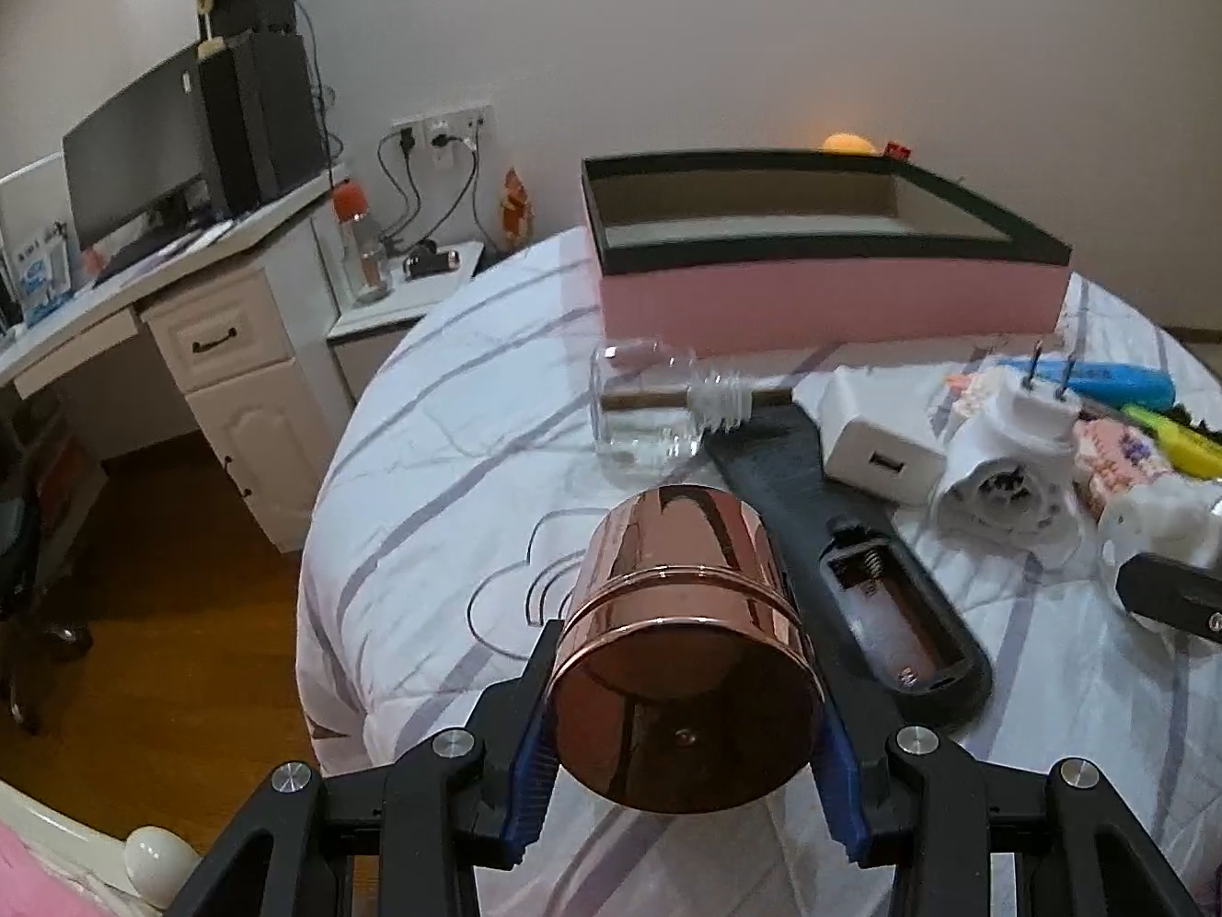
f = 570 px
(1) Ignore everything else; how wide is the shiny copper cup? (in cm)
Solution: 3.8
